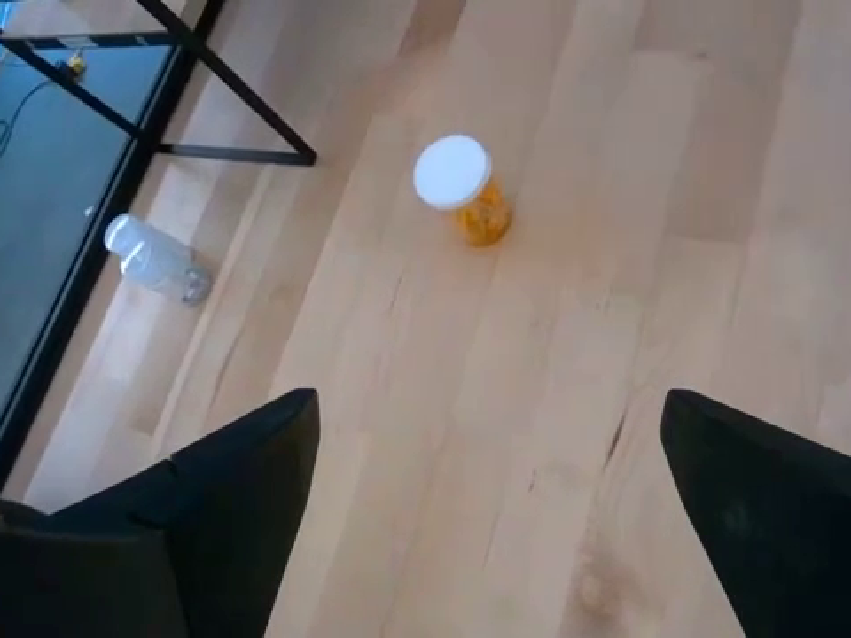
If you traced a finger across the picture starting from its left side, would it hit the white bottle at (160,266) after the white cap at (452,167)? no
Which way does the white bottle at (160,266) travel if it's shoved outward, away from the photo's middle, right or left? left
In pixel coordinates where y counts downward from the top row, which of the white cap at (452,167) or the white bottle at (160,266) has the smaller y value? the white cap
